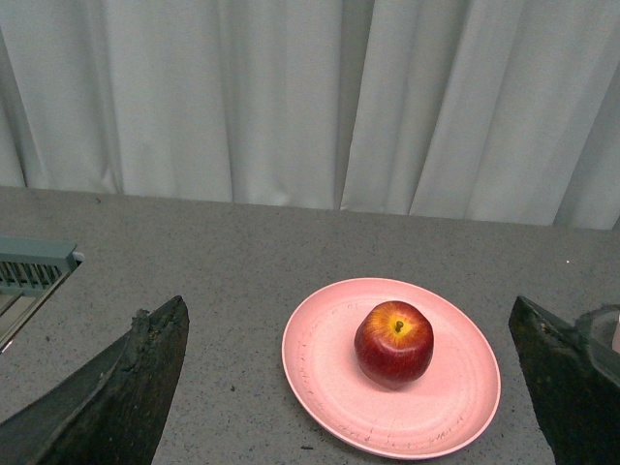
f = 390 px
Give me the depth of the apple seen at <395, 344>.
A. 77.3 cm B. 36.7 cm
B.
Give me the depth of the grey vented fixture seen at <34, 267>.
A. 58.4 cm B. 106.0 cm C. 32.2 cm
A.
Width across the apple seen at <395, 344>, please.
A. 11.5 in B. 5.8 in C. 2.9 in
C.
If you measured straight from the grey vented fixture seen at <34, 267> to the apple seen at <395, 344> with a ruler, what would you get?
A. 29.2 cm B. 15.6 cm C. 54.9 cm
C.
